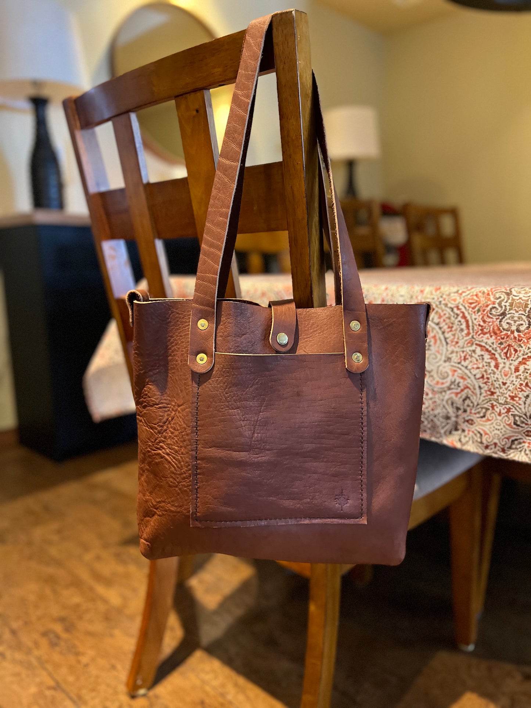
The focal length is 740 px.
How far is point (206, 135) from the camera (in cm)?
93.9
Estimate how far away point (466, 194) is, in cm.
429.4
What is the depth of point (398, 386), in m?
0.88
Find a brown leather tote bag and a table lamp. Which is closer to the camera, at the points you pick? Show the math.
Brown leather tote bag: pixel (277, 398), depth ~ 86.2 cm
Table lamp: pixel (352, 137), depth ~ 371.3 cm
Comparison: 86.2 < 371.3
Closer: brown leather tote bag
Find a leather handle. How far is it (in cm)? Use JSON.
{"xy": [231, 213], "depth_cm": 88.4}
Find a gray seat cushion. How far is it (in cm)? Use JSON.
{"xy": [440, 466], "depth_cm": 116.5}
